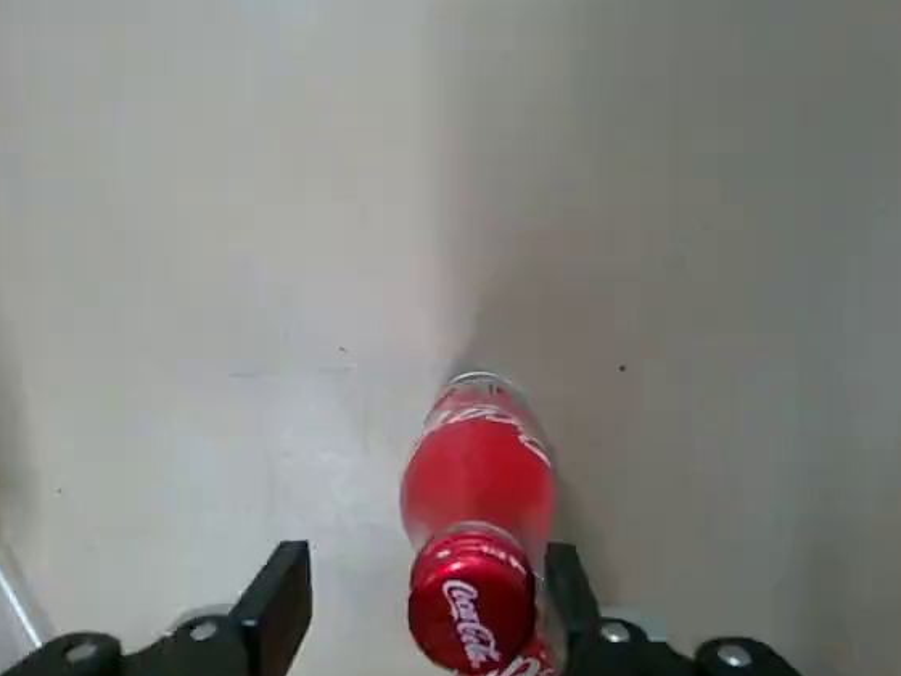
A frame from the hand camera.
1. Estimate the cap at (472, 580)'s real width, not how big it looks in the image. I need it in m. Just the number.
0.026
